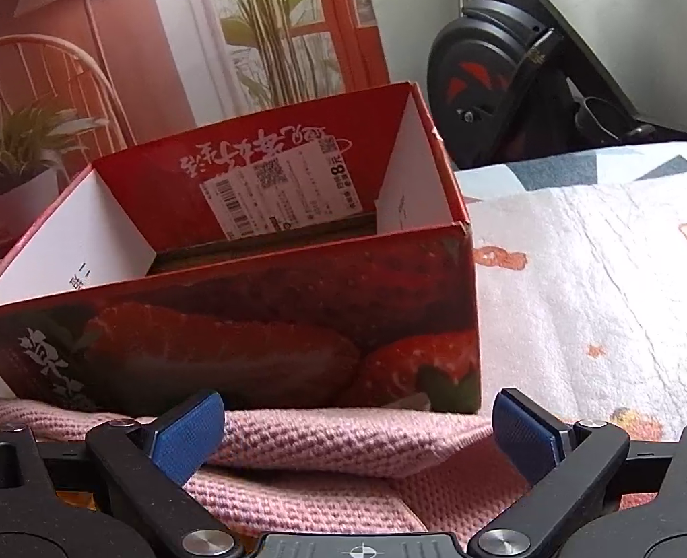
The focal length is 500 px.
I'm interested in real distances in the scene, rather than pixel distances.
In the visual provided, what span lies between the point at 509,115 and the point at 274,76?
19.41 inches

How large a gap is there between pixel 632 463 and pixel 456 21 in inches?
44.97

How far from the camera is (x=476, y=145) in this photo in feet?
3.798

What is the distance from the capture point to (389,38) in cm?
122.1

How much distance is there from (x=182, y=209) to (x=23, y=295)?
0.181 meters

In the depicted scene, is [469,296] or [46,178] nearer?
[469,296]

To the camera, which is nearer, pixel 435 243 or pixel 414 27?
pixel 435 243

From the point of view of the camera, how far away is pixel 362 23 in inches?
33.87

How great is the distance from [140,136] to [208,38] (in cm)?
20.1

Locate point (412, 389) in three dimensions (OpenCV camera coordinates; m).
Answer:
(0.037, 0.059, 0.263)

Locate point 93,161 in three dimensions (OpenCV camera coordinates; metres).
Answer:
(-0.237, -0.110, 0.427)

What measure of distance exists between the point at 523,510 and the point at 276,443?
10.8 centimetres

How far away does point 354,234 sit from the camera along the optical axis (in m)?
0.442

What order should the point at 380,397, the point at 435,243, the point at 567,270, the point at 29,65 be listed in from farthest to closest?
the point at 29,65
the point at 567,270
the point at 380,397
the point at 435,243

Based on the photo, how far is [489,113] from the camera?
3.497 feet

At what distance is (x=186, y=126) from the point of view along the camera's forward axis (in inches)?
32.14

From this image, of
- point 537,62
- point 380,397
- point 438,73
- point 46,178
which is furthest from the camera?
point 438,73

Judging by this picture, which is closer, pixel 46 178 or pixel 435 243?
pixel 435 243

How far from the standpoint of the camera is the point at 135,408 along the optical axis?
283 mm

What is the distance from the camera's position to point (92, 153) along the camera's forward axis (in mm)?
760

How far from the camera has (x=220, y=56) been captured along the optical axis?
0.781 metres

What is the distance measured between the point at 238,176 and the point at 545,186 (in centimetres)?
29.1

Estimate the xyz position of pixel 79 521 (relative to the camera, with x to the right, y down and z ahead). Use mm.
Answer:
(-37, 34, 57)
